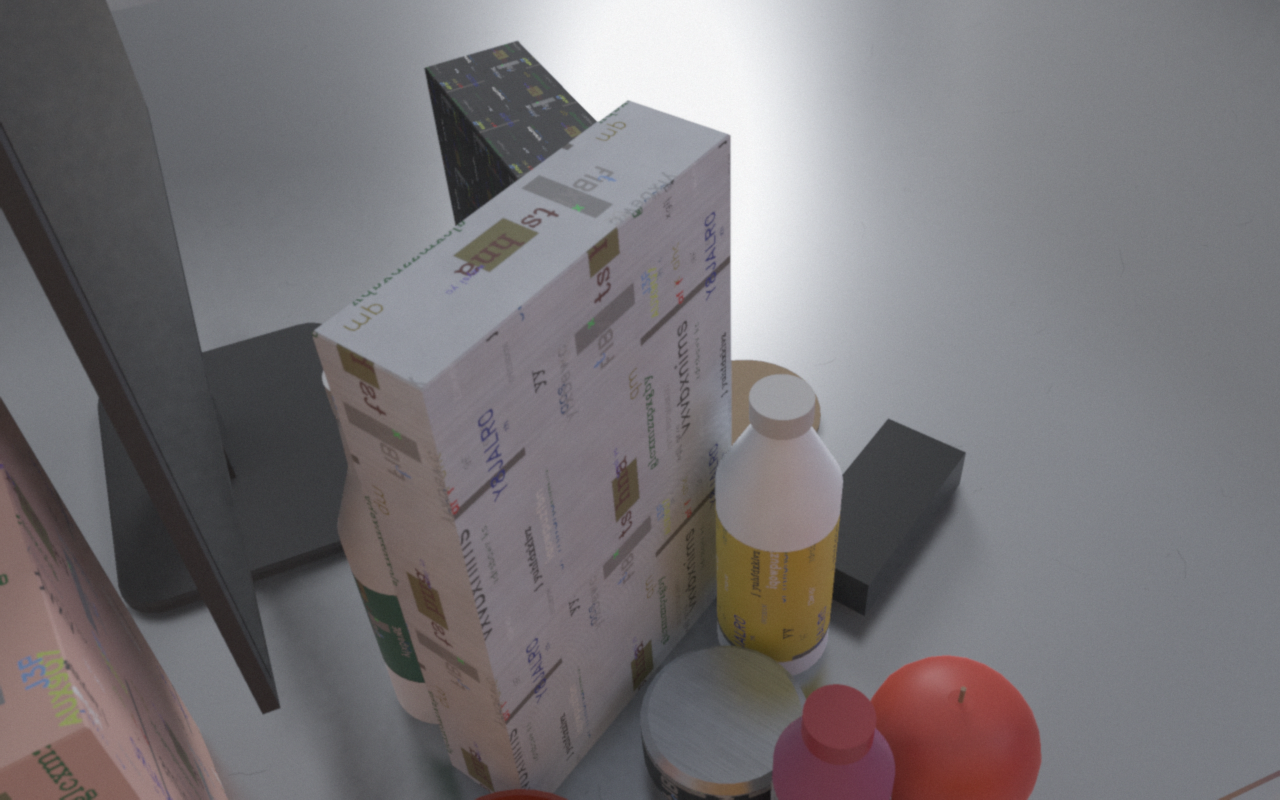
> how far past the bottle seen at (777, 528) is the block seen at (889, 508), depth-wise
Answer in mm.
133 mm
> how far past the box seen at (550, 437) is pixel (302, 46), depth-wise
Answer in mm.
737 mm
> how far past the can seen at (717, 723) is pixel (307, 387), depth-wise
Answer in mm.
230 mm
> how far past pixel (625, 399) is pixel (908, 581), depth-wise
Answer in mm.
186 mm
